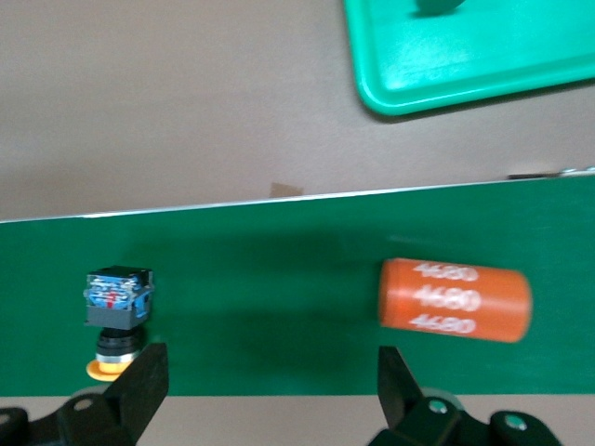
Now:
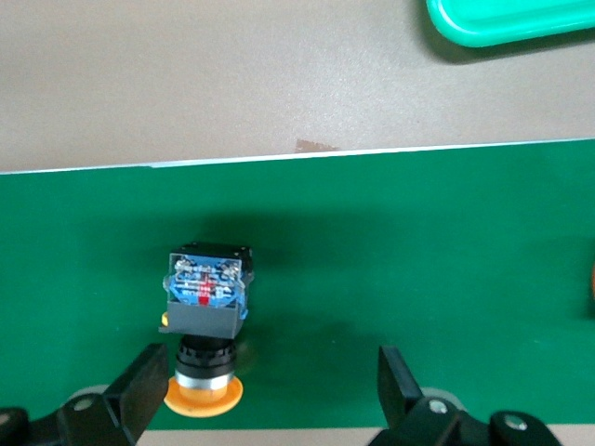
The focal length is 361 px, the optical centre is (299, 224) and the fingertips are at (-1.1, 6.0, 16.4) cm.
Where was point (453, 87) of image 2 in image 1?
[386, 141]
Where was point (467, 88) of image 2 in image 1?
[397, 141]
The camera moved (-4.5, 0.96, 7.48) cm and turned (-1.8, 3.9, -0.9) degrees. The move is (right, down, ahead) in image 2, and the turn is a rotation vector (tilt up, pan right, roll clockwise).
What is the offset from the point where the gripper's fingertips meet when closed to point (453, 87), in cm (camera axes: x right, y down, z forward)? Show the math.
Match in image 1: (386, 141)
Lens distortion: small
With the camera's turn undone = (386, 141) rotated by (1.8, -3.9, 0.9) degrees = (362, 131)
Disparity in x = 362 - 453 = -91 px
Pixels from centre = 362 - 299 = 63 px
Depth = (focal length * move right - pixels from centre * move ahead) / disparity = (361 * (-4.5) - 63 * 7.48) / (-91) = (-1624.5 - 471.24) / (-91) = -2095.74 / (-91) = 23.0 cm
Right of the camera = (x - centre x) * depth / focal length = (453 - 299) * 23.0 / 361 = 9.8 cm
Down from the camera = (y - centre y) * depth / focal length = (87 - 224) * 23.0 / 361 = -8.7 cm
From the fingertips = (right, down, depth) - fingertips = (9.8, -8.7, 23.0) - (-1.1, 6.0, 16.4) = (10.9, -14.7, 6.6) cm
Between the fingers? no
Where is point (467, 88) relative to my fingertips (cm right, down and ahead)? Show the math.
Match in image 1: (397, 141)
Lens distortion: small
With the camera's turn undone = (397, 141) rotated by (1.8, -3.9, 0.9) degrees = (373, 132)
Disparity in x = 373 - 467 = -94 px
Pixels from centre = 373 - 299 = 74 px
Depth = (focal length * move right - pixels from centre * move ahead) / disparity = (361 * (-4.5) - 74 * 7.48) / (-94) = (-1624.5 - 553.52) / (-94) = -2178.02 / (-94) = 23.2 cm
Right of the camera = (x - centre x) * depth / focal length = (467 - 299) * 23.2 / 361 = 10.8 cm
Down from the camera = (y - centre y) * depth / focal length = (88 - 224) * 23.2 / 361 = -8.7 cm
From the fingertips = (right, down, depth) - fingertips = (10.8, -8.7, 23.2) - (-1.1, 6.0, 16.4) = (11.9, -14.7, 6.8) cm
Between the fingers? no
